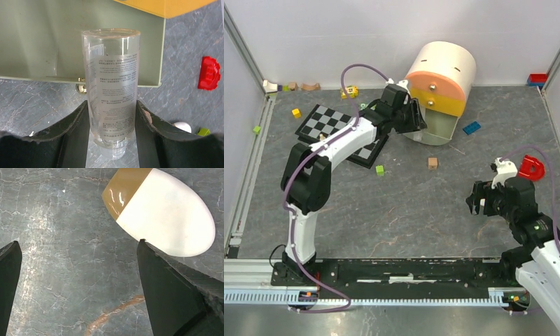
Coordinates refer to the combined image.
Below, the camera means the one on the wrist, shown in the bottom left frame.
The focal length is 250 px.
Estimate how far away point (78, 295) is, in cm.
24.1
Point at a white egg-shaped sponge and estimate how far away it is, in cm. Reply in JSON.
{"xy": [161, 212], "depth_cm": 20.4}
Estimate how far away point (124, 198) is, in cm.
21.1
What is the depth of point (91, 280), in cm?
23.9
